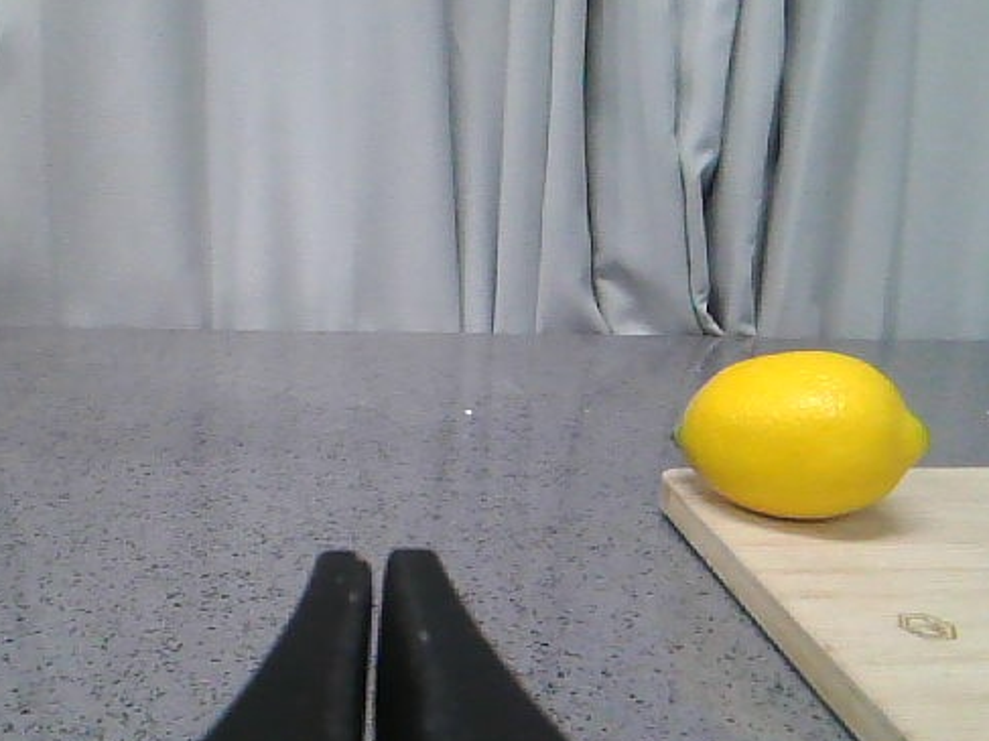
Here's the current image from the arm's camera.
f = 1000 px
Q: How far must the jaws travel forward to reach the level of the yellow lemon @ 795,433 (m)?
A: Measured along the approach axis, the fingertips are short of the yellow lemon @ 795,433 by 0.242 meters.
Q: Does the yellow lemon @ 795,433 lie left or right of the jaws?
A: Relative to the end effector, the yellow lemon @ 795,433 falls on the right.
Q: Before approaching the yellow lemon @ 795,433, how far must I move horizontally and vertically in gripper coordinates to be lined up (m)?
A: The in-plane displacement from the gripper axis to the yellow lemon @ 795,433 amounts to 0.160 meters to the right and 0.095 meters down.
